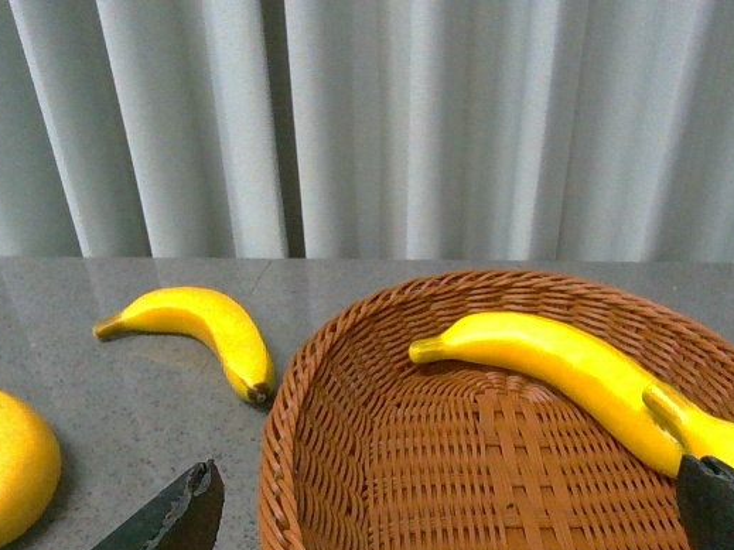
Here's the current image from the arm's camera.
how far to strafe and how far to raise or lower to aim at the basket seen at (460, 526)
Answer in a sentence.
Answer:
The offset is 2.7 cm right and 14.5 cm down.
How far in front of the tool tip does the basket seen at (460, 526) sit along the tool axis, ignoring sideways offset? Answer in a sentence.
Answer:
It's 11.8 cm.
